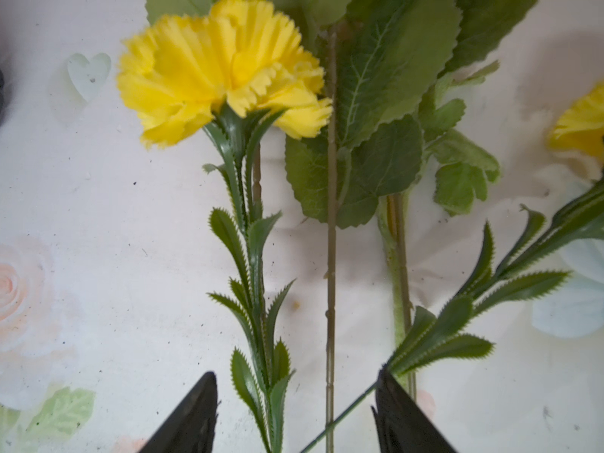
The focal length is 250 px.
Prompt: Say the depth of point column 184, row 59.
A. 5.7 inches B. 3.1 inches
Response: B.

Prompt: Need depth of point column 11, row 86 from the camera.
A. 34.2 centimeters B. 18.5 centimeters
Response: B.

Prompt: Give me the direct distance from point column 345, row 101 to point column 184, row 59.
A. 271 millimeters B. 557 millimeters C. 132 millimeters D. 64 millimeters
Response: D.

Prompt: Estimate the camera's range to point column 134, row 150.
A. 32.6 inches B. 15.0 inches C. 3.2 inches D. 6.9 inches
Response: D.

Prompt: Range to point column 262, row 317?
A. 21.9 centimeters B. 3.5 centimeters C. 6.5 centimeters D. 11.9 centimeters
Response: D.

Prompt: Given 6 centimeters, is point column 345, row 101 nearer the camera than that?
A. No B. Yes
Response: A.

